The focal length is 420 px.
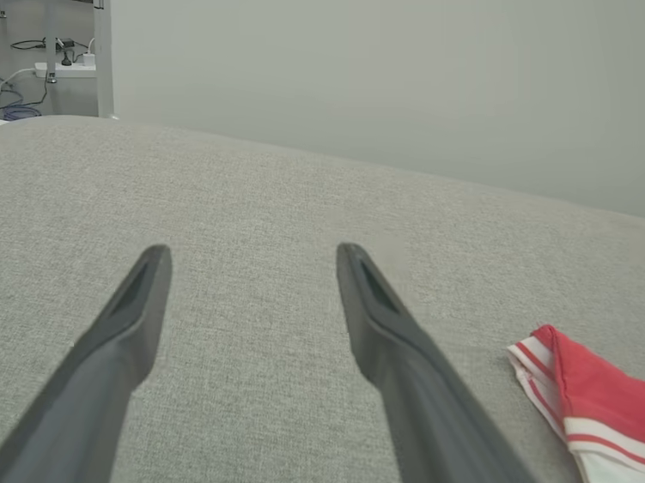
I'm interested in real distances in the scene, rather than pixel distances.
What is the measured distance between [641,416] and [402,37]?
1.788ft

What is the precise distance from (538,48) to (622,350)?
1.580 feet

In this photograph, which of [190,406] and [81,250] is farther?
[81,250]

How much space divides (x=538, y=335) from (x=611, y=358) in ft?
0.250

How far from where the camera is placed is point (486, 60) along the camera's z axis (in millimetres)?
648

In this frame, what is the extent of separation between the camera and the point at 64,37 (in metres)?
1.620

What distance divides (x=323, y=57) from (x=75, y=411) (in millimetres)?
665

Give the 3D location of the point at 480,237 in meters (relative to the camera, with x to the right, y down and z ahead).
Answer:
(0.133, -0.004, 0.393)

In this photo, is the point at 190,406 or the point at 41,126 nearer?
the point at 190,406

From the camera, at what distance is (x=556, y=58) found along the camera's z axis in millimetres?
646

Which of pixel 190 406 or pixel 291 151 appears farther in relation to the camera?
pixel 291 151

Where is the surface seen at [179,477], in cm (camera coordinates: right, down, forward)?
(-6.2, 10.4, 17.7)

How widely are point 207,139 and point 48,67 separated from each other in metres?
1.381

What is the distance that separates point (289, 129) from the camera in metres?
0.716

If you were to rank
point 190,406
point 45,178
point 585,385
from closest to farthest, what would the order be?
1. point 190,406
2. point 585,385
3. point 45,178

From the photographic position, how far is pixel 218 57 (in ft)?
2.124

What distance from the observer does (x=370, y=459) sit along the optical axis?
21.0 cm

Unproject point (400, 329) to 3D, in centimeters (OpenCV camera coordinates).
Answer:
(1.4, 1.6, 8.3)

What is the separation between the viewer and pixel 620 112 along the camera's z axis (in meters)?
0.690

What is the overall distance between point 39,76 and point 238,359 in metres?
1.695

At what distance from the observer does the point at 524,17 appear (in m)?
0.614

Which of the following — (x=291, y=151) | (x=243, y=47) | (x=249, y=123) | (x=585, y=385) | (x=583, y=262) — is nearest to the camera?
(x=585, y=385)

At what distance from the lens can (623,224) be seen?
0.514 meters
